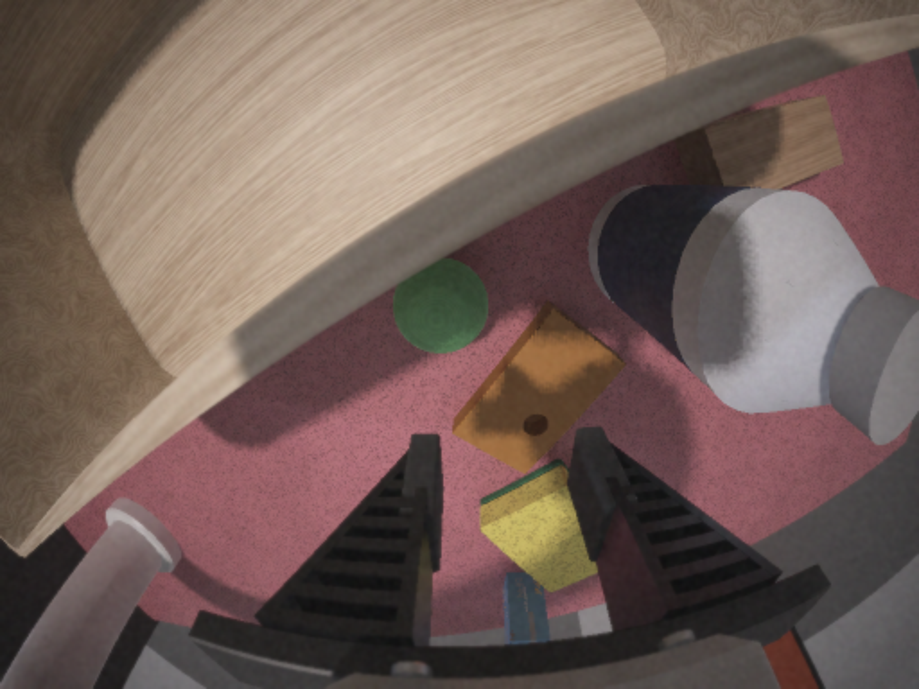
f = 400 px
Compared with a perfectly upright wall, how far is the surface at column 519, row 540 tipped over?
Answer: about 90 deg
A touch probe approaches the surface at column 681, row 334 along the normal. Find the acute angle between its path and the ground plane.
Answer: about 0 deg
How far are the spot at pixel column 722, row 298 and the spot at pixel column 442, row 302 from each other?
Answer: about 10 centimeters
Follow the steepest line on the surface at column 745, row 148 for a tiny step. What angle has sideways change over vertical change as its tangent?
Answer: about 90 deg
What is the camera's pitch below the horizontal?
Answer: about 68 deg
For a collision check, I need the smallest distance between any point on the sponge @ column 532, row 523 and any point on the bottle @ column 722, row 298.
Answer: about 9 centimeters
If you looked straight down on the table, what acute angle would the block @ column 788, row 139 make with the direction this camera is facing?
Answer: about 60 deg
